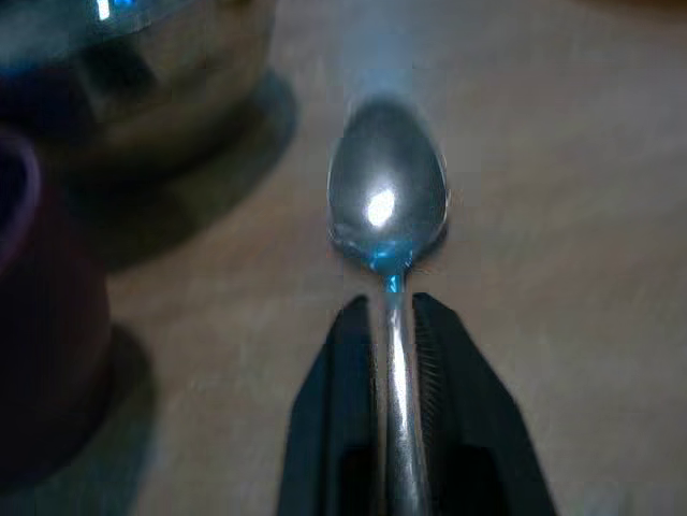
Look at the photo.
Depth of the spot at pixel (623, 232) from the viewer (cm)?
12.4

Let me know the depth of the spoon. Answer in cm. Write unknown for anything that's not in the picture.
13.5

